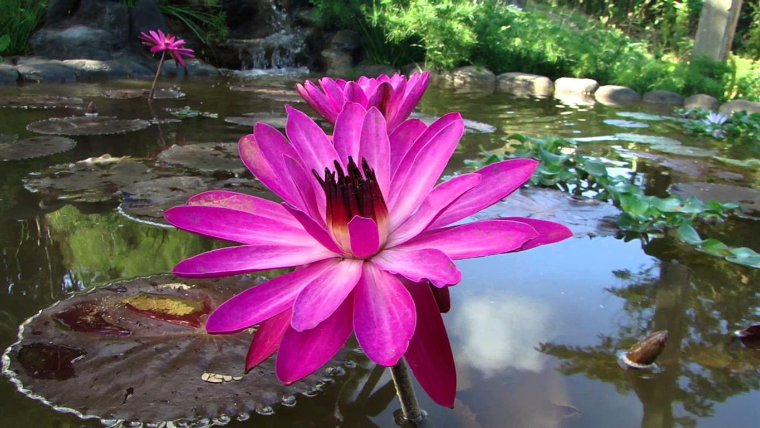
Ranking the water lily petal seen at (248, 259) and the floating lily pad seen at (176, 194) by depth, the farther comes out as the floating lily pad.
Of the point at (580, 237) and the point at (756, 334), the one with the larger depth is the point at (580, 237).
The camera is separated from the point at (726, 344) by 45.3 cm.
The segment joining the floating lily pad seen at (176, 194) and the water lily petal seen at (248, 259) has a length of 34.9 cm.
